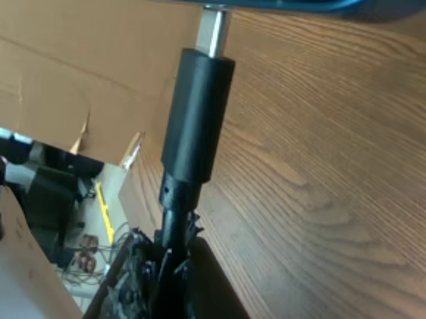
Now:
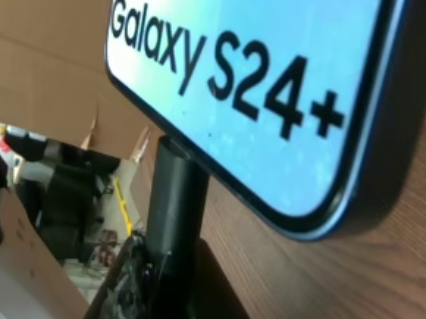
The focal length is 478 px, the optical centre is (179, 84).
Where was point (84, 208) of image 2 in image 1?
[65, 211]
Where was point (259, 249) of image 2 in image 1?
[258, 263]
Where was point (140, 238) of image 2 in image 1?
on the gripper
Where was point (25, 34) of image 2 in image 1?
[18, 32]
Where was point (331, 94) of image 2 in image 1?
moved
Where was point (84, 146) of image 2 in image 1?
[73, 150]
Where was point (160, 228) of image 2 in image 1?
moved
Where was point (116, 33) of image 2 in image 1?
moved
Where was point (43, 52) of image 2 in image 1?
[35, 51]
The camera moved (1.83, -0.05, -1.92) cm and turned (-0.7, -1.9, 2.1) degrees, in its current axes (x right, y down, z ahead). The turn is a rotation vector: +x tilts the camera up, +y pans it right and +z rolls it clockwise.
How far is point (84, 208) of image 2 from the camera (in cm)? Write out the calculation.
Match in image 1: (65, 211)
Lens distortion: small
With the camera's turn undone = (65, 211) rotated by (0.7, 1.9, -2.1) degrees = (87, 208)
Shift in x = 87 - 84 = 3 px, too small to triangulate
Depth by eye ~ 346.2 cm
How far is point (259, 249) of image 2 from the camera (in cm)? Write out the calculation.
Match in image 1: (258, 263)
Lens distortion: small
With the camera's turn undone = (258, 263) rotated by (0.7, 1.9, -2.1) degrees = (280, 254)
Shift in x = 280 - 259 = 21 px
Pixels from centre = 280 - 179 = 101 px
Depth = (focal length * move right - pixels from centre * move ahead) / shift = (478 * 1.83 - 101 * (-1.92)) / 21 = (874.74 - (-193.92)) / 21 = 1068.66 / 21 = 50.9 cm
